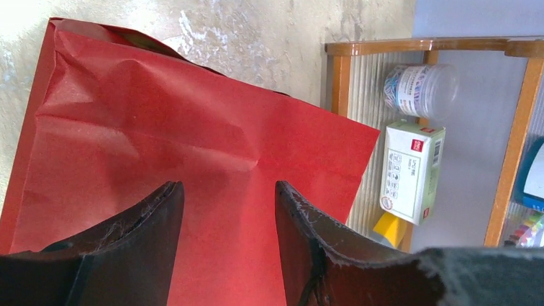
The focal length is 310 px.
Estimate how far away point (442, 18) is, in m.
0.386
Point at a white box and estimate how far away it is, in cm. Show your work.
Pixel: (409, 172)
Edge pixels: (401, 219), (416, 125)
Apparent size = sqrt((416 - 401)^2 + (219 - 125)^2) = 95 px
Actual size: about 11.7 cm
Depth = focal length * actual size / apparent size = 310 * 11.7 / 95 = 38.2 cm
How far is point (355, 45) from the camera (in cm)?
28.6
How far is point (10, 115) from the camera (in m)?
0.186
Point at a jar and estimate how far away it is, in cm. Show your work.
Pixel: (424, 90)
Edge pixels: (421, 65), (421, 117)
Apparent size = 117 - 65 = 52 px
Actual size: about 5.5 cm
Depth = focal length * actual size / apparent size = 310 * 5.5 / 52 = 32.8 cm
